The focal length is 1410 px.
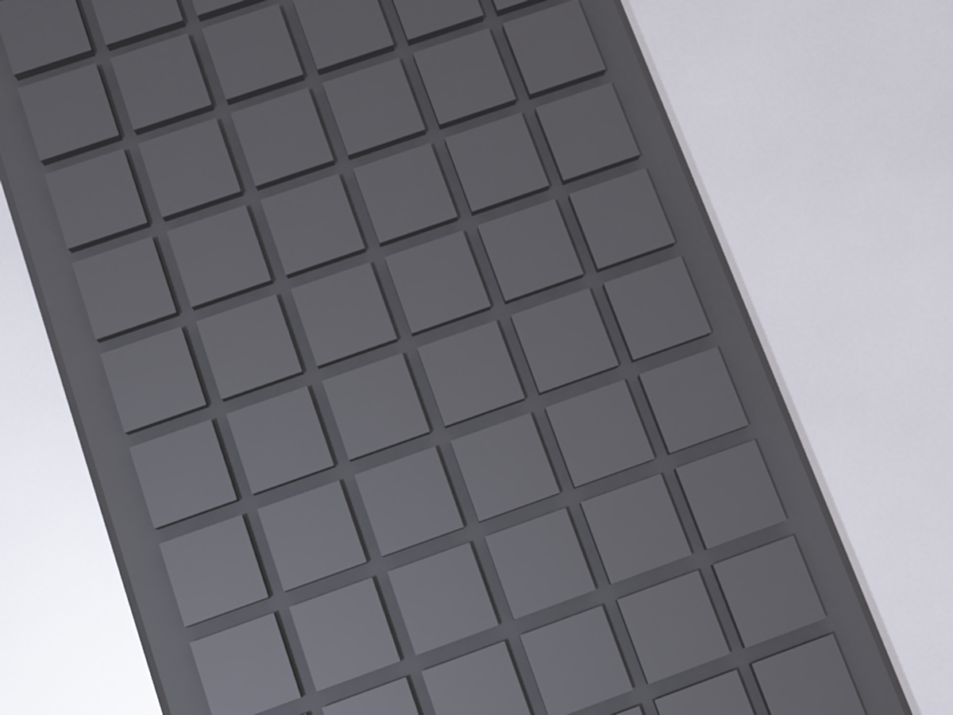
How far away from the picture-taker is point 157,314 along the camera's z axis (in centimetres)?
26.8

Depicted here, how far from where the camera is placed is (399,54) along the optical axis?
283mm

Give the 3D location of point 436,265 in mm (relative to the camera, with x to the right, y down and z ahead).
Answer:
(-8, -18, 271)

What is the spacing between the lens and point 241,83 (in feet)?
0.913

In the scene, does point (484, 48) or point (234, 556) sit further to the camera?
point (484, 48)

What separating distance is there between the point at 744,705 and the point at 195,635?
0.101m

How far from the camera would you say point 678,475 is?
263mm

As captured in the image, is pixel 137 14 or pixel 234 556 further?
pixel 137 14

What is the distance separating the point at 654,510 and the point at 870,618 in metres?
0.045

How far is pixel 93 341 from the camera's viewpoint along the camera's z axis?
10.64 inches

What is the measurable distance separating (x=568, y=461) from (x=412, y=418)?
0.100ft

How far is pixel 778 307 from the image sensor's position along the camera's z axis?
288mm

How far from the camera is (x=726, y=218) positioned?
0.292 meters

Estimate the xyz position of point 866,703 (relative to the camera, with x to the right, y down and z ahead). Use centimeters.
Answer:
(7.1, 6.3, 25.7)

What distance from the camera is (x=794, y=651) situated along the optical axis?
256 mm

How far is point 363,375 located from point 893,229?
0.115 m

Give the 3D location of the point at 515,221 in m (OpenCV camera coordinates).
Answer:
(0.008, -0.026, 0.273)

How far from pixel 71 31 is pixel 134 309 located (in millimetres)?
59

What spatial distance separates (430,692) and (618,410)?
6.3cm

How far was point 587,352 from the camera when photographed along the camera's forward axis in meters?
0.268
